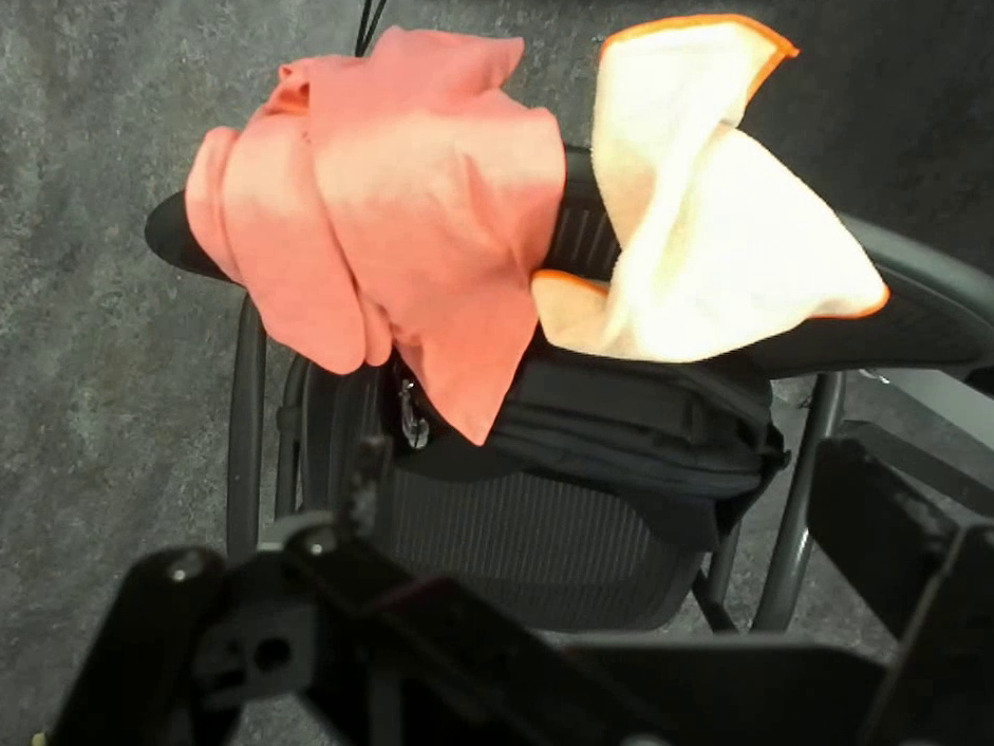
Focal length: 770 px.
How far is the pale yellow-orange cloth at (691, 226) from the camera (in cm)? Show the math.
Real size ≈ 17.0 cm
Edges: (637, 27), (726, 352)
Size in the image = sqrt((726 - 637)^2 + (352 - 27)^2) = 337 px
Depth = focal length * real size / size in the image = 770 * 17.0 / 337 = 38.8 cm
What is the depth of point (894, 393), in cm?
137.9
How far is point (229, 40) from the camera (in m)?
1.327
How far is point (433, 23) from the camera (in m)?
1.273
